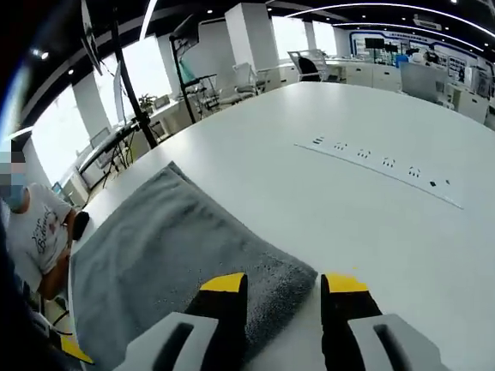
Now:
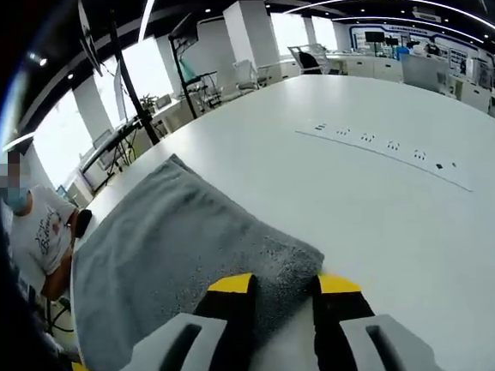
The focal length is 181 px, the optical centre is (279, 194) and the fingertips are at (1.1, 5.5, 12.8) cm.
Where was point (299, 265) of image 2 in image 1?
[295, 281]
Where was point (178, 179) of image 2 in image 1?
[176, 189]
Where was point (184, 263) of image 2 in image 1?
[184, 275]
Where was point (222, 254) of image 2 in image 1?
[222, 268]
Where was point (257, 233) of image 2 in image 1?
[255, 249]
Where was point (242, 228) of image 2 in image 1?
[240, 243]
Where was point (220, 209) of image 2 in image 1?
[219, 223]
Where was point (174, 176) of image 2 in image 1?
[173, 185]
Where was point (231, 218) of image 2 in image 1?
[230, 232]
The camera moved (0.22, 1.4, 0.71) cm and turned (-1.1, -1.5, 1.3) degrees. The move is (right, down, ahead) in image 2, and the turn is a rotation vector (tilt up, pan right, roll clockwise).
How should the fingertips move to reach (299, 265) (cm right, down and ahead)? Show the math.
Same point in image 1: (295, 281)
Lens distortion: too large to triangulate
Depth ~ 11.7 cm
Right of the camera ~ 1.4 cm
Down from the camera ~ 4.9 cm
Offset = (right, down, depth) - fingertips = (1.4, 4.9, 11.7) - (1.1, 5.5, 12.8) = (0.3, -0.6, -1.1) cm
Between the fingers? yes
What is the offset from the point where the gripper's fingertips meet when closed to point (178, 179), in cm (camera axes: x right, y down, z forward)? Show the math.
Same point in image 1: (176, 189)
Lens distortion: too large to triangulate
Depth ~ 25.6 cm
Right of the camera ~ -16.3 cm
Down from the camera ~ -2.4 cm
Offset = (right, down, depth) - fingertips = (-16.3, -2.4, 25.6) - (1.1, 5.5, 12.8) = (-17.4, -7.9, 12.8) cm
Between the fingers? no
